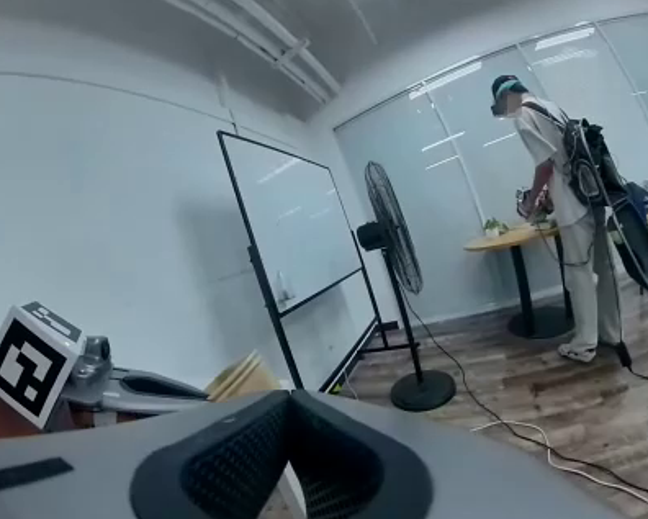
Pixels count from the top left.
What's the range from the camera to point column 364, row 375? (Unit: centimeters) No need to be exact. 192 centimeters.
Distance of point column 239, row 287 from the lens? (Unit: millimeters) 1277 millimeters.
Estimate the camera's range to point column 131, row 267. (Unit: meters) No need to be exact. 0.80 meters.
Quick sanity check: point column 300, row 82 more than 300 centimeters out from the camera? No.
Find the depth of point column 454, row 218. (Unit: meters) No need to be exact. 2.38 meters.
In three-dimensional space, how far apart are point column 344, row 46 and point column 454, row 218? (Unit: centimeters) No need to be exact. 237 centimeters.
